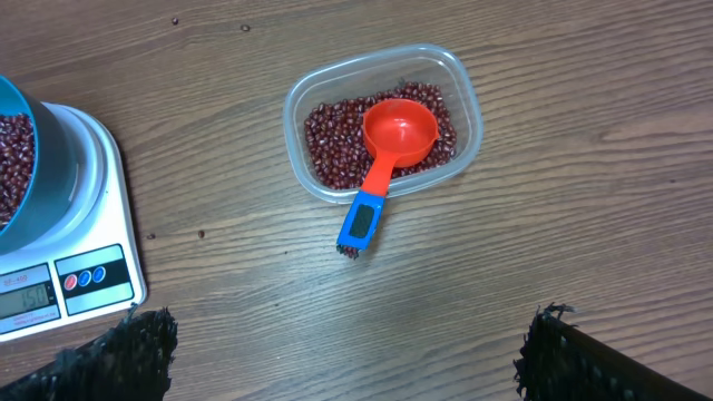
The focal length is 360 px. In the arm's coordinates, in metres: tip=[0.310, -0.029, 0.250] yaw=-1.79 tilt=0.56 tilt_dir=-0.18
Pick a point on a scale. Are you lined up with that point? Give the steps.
Scale: at (70, 277)
Spot straight below the gripper: (361, 270)
Offset right in the picture: about -0.279 m
Offset up in the picture: about -0.009 m
Picture right, in the arm's axes = (cos(yaw), sin(yaw)) = (cos(-1.79), sin(-1.79)) = (-0.217, -0.976)
Picture up, in the arm's axes = (-sin(yaw), cos(yaw)) = (0.976, -0.217)
Move = offset right * picture right + offset up * picture up = -0.279 * (-0.217, -0.976) + (-0.009) * (0.976, -0.217) = (0.052, 0.274) m
Goal = tip + move = (0.310, -0.029) + (0.052, 0.274) = (0.362, 0.245) m
Length of the move = sqrt(0.052^2 + 0.274^2) = 0.279 m
Lined up (within 0.02 m)? 0.279 >= 0.02, so no
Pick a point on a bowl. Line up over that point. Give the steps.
Bowl: at (370, 72)
Spot straight below the gripper: (361, 270)
Offset right in the picture: about 0.008 m
Offset up in the picture: about 0.174 m
Picture right, in the arm's axes = (cos(yaw), sin(yaw)) = (cos(-1.79), sin(-1.79)) = (-0.217, -0.976)
Picture up, in the arm's axes = (-sin(yaw), cos(yaw)) = (0.976, -0.217)
Move = offset right * picture right + offset up * picture up = 0.008 * (-0.217, -0.976) + 0.174 * (0.976, -0.217) = (0.168, -0.046) m
Goal = tip + move = (0.310, -0.029) + (0.168, -0.046) = (0.478, -0.075) m
Length of the move = sqrt(0.168^2 + (-0.046)^2) = 0.174 m
Lined up to begin with (within 0.02 m)? 0.174 >= 0.02, so no
